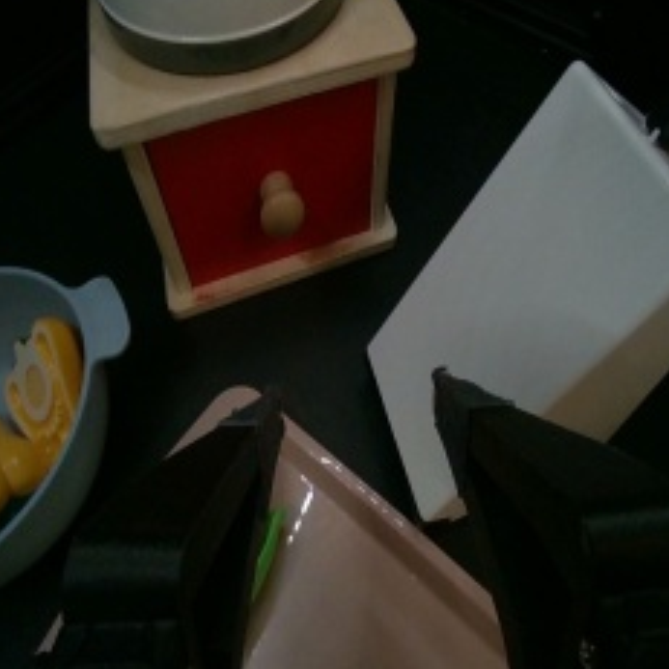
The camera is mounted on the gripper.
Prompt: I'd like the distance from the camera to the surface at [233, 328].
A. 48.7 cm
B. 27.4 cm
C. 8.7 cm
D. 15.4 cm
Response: B

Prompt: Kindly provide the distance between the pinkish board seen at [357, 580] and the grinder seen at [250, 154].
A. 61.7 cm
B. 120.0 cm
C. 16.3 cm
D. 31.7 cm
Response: C

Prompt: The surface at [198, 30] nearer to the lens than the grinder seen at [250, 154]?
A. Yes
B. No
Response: A

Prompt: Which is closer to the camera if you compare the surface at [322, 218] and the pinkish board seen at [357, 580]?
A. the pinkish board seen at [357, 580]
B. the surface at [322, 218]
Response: A

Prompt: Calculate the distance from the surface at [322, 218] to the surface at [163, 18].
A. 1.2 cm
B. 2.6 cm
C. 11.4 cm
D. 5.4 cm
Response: C

